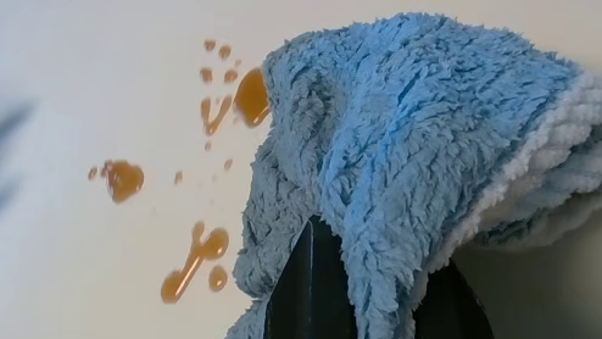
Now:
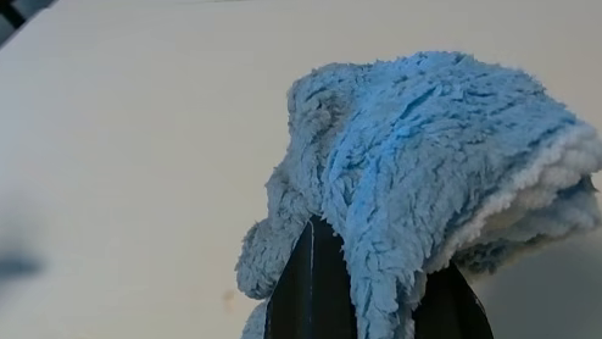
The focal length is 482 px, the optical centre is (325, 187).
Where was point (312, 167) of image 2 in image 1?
moved
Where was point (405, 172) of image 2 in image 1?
moved
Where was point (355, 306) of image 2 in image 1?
on the gripper
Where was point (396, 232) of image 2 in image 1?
moved
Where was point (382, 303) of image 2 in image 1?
moved
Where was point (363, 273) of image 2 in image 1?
moved
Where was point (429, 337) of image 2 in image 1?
on the gripper
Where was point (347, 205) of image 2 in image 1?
moved
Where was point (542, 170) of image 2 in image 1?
moved
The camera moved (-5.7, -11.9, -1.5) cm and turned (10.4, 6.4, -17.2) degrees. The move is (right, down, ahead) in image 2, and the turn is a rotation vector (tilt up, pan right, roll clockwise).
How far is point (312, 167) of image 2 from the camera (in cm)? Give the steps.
In image 1: it moved, so can't triangulate
Depth by eye ~ 11.3 cm
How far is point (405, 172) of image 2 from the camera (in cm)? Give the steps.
In image 1: it moved, so can't triangulate
Depth by eye ~ 9.1 cm
